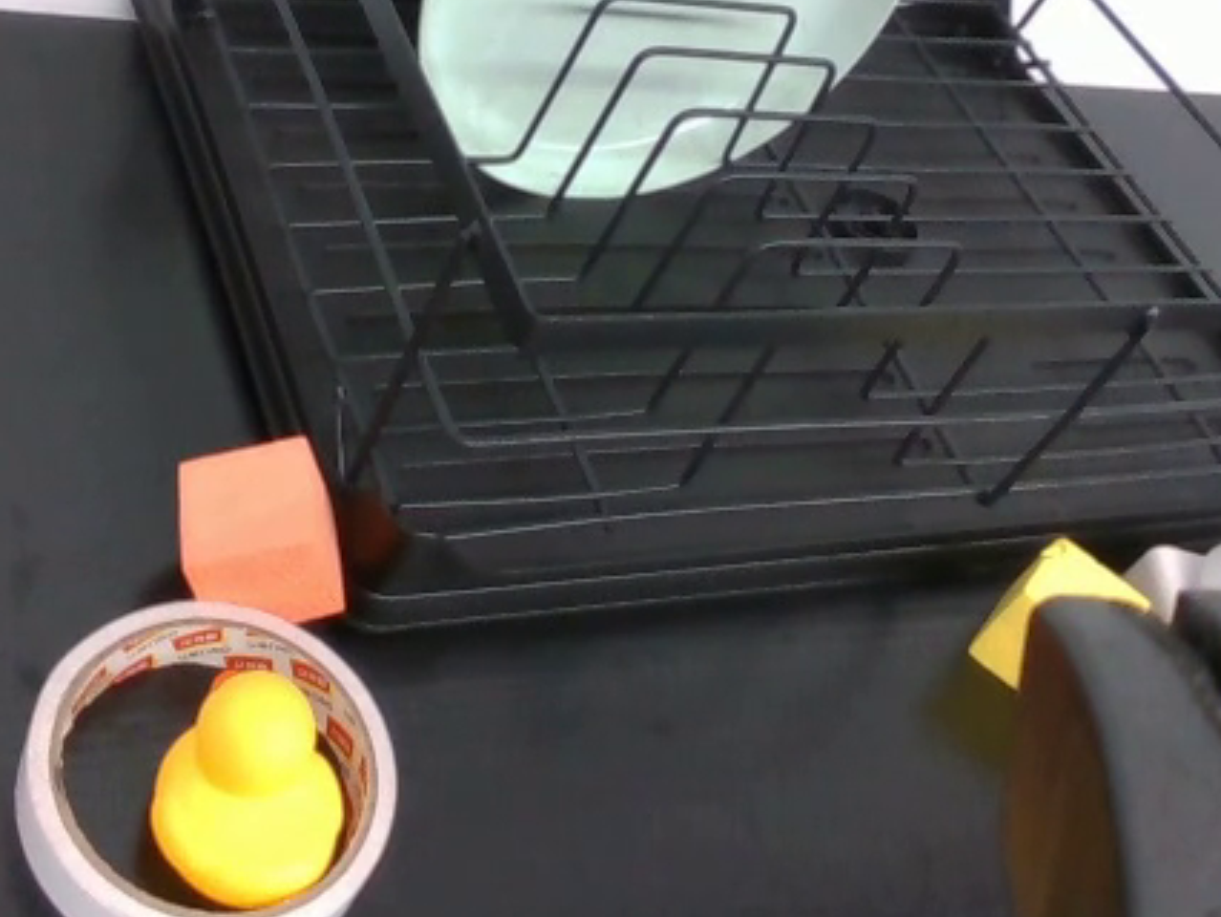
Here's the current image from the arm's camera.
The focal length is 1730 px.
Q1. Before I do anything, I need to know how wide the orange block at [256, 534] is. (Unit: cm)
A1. Close to 4.3 cm.

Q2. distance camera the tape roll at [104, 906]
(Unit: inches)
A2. I'd say 15.9 in.

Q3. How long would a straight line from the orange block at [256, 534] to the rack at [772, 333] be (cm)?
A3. approx 16.1 cm

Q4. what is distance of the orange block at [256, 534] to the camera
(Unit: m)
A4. Maybe 0.480 m.

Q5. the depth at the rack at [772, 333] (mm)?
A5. Estimated at 510 mm.

